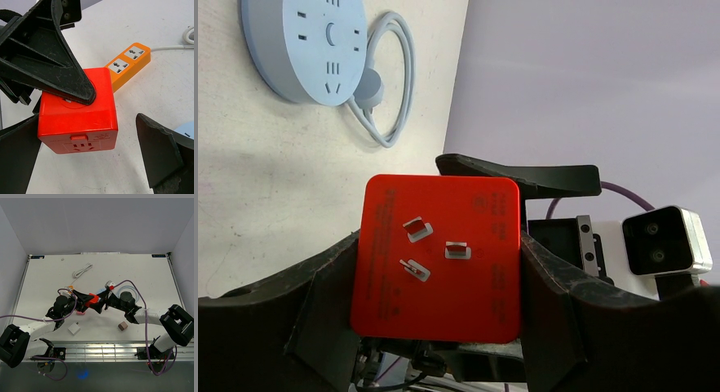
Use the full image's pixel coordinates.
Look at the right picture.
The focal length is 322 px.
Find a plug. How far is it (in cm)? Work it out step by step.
Location: (475, 302)
Edges: (434, 340), (439, 177)
Apparent span = sqrt((439 - 434)^2 + (340 - 177)^2) = 163 px
Actual span ≈ 5.9 cm
Distance from the camera = focal length * actual span / apparent span = 322 * 5.9 / 163 = 11.7 cm
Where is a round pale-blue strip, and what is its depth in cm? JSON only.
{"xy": [304, 45], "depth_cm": 20.1}
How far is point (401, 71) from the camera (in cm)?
42.6
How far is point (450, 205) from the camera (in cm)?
12.1
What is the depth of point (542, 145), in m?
0.745
